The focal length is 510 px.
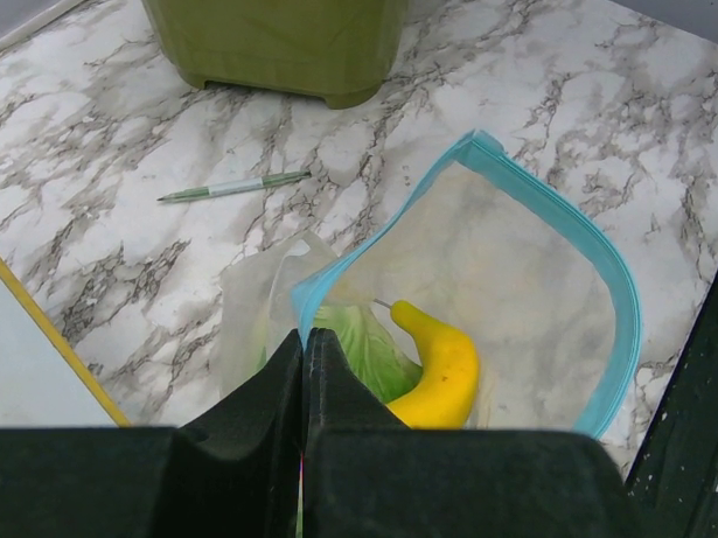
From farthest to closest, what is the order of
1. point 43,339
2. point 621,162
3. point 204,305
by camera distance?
1. point 621,162
2. point 204,305
3. point 43,339

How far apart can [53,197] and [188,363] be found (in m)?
0.209

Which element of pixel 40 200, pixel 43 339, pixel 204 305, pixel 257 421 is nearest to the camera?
pixel 257 421

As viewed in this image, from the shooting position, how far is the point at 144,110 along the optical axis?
496 mm

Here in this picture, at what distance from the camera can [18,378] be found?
274mm

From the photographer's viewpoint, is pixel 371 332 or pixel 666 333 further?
pixel 666 333

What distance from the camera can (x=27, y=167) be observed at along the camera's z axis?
45.4 centimetres

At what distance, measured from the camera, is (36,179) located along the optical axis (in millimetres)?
447

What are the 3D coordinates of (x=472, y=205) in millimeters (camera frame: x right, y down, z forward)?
(100, -56, 457)

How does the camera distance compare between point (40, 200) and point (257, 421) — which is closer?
point (257, 421)

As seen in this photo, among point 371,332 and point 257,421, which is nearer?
point 257,421

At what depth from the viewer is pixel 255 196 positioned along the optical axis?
0.452 meters

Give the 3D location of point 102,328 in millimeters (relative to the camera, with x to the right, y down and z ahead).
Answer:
(-200, 46, 382)

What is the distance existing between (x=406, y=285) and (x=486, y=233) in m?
0.089

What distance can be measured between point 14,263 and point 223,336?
0.630 ft

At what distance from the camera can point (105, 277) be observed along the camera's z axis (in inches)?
15.87

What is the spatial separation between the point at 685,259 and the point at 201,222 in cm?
42.0

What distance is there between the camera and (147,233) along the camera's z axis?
1.396 ft

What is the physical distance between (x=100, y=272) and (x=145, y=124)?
0.167m

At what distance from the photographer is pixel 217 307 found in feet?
1.303

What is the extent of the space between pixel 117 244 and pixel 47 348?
0.158 m

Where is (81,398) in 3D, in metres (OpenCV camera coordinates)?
(-0.166, 0.077, 0.290)

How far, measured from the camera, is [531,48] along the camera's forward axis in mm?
573
